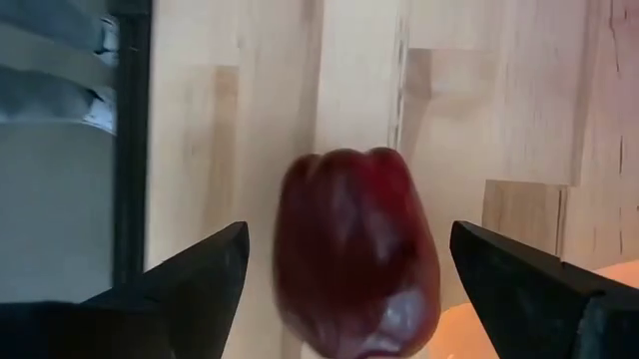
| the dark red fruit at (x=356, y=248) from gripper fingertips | 0.5 centimeters |
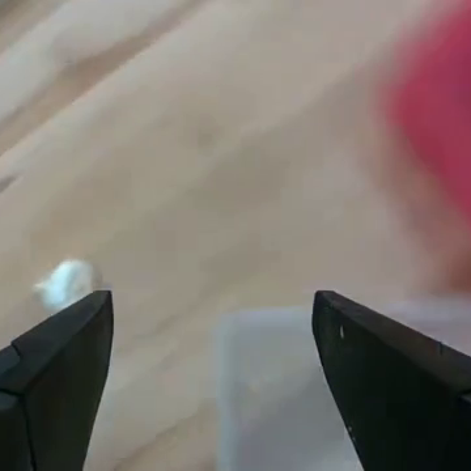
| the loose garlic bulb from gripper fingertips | 18.9 centimeters |
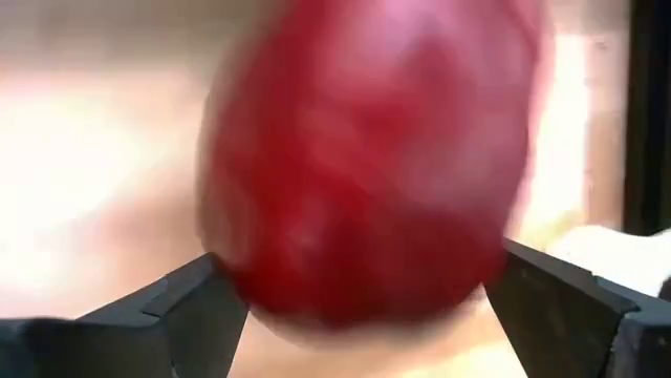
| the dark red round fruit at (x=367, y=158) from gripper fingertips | 4.8 centimeters |
